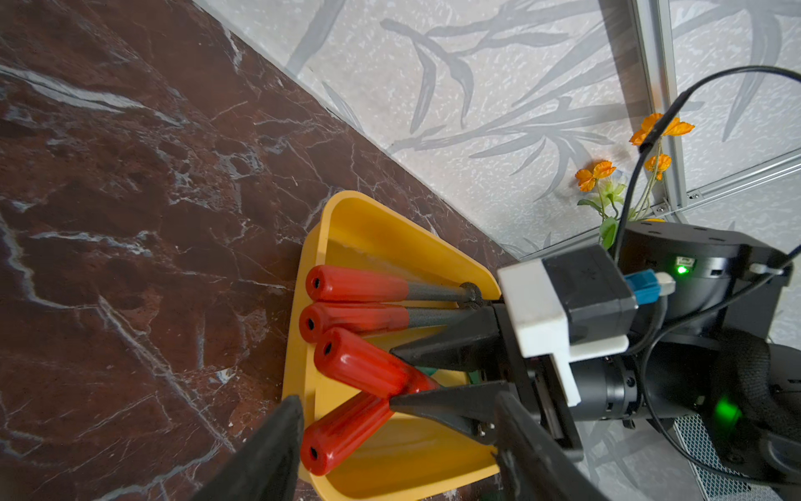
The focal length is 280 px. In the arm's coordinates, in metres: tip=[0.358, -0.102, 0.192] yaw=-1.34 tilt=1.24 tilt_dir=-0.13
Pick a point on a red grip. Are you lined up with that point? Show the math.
Red grip: at (335, 284)
Spot straight below the gripper: (215, 436)
Offset right in the image ≈ 0.018 m
Offset up in the image ≈ 0.082 m
Image right, in the arm's axes = (cos(yaw), sin(yaw)) = (cos(-1.34), sin(-1.34)) = (0.229, -0.973)
Image up, in the arm's axes = (-sin(yaw), cos(yaw)) = (0.973, 0.229)
Move = offset right × image right + offset up × image up = 0.018 × (0.229, -0.973) + 0.082 × (0.973, 0.229) = (0.084, 0.001) m
Target = tip + move = (0.358, -0.102) + (0.084, 0.001) = (0.442, -0.101) m
Length of the move = √(0.084² + 0.001²) = 0.084 m
Lined up (within 0.02 m)? 0.084 ≥ 0.02, so no
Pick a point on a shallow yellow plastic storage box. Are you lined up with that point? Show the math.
Shallow yellow plastic storage box: at (415, 460)
Spot straight below the gripper: (215, 436)
Offset right in the image ≈ 0.178 m
Offset up in the image ≈ -0.012 m
Image right, in the arm's axes = (cos(yaw), sin(yaw)) = (cos(-1.34), sin(-1.34)) = (0.229, -0.973)
Image up, in the arm's axes = (-sin(yaw), cos(yaw)) = (0.973, 0.229)
Move = offset right × image right + offset up × image up = 0.178 × (0.229, -0.973) + (-0.012) × (0.973, 0.229) = (0.029, -0.176) m
Target = tip + move = (0.358, -0.102) + (0.029, -0.176) = (0.387, -0.278) m
Length of the move = √(0.029² + (-0.176)²) = 0.178 m
Lined up (within 0.02 m)? 0.178 ≥ 0.02, so no
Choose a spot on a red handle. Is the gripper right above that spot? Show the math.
Red handle: at (348, 359)
Spot straight below the gripper: (215, 436)
Offset right in the image ≈ 0.019 m
Offset up in the image ≈ 0.029 m
Image right, in the arm's axes = (cos(yaw), sin(yaw)) = (cos(-1.34), sin(-1.34)) = (0.229, -0.973)
Image up, in the arm's axes = (-sin(yaw), cos(yaw)) = (0.973, 0.229)
Move = offset right × image right + offset up × image up = 0.019 × (0.229, -0.973) + 0.029 × (0.973, 0.229) = (0.033, -0.012) m
Target = tip + move = (0.358, -0.102) + (0.033, -0.012) = (0.391, -0.114) m
Length of the move = √(0.033² + (-0.012)²) = 0.035 m
Lined up (within 0.02 m)? 0.035 ≥ 0.02, so no
